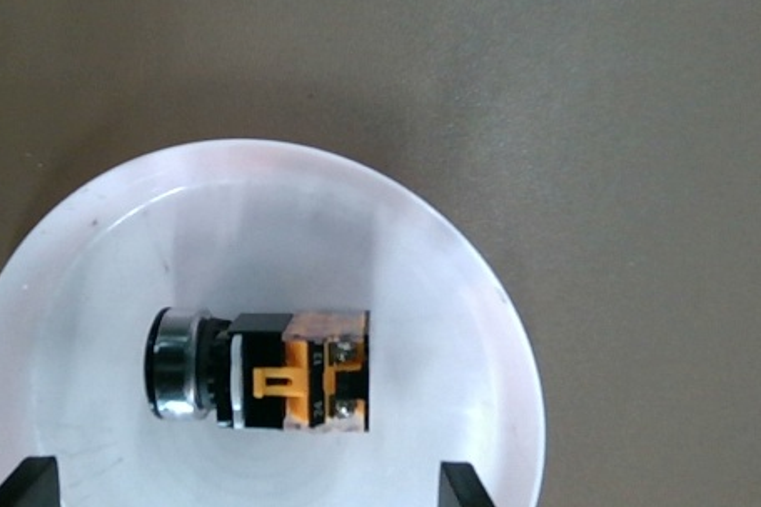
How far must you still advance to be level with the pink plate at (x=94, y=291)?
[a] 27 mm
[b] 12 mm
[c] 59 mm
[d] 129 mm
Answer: c
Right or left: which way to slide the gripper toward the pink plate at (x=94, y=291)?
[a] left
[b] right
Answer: a
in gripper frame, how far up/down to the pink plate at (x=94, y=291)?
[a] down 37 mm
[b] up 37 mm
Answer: b
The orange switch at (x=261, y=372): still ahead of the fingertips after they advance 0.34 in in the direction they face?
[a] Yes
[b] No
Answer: a
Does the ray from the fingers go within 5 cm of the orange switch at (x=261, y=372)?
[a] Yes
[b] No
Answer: a
